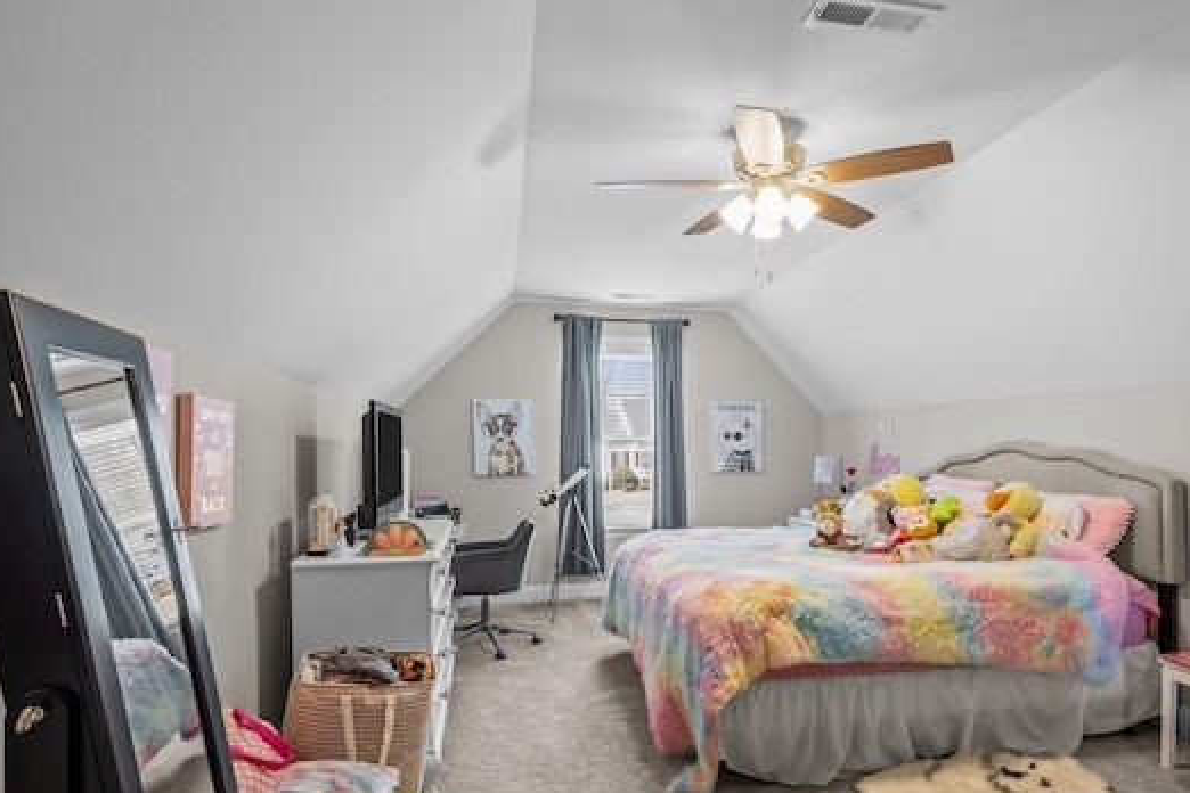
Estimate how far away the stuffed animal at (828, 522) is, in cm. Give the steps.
Endpoints: (828, 498), (828, 547)
Physical size ~ 27.5 cm
Apparent size = 547 - 498 = 49 px
Focal length ~ 760 px
Distance = focal length * physical size / apparent size = 760 * 27.5 / 49 = 426.5 cm
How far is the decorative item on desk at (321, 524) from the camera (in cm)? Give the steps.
Endpoints: (323, 494), (323, 554)
Physical size ~ 24.1 cm
Apparent size = 554 - 494 = 60 px
Distance = focal length * physical size / apparent size = 760 * 24.1 / 60 = 305.3 cm
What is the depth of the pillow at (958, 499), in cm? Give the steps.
Endpoints: (929, 499), (988, 488)
Physical size ~ 34.0 cm
Apparent size = sqrt((988 - 929)**2 + (499 - 488)**2) = 60 px
Distance = focal length * physical size / apparent size = 760 * 34.0 / 60 = 430.7 cm
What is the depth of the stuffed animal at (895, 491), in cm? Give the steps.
Endpoints: (872, 489), (924, 496)
Physical size ~ 31.2 cm
Apparent size = sqrt((924 - 872)**2 + (496 - 489)**2) = 52 px
Distance = focal length * physical size / apparent size = 760 * 31.2 / 52 = 456.0 cm
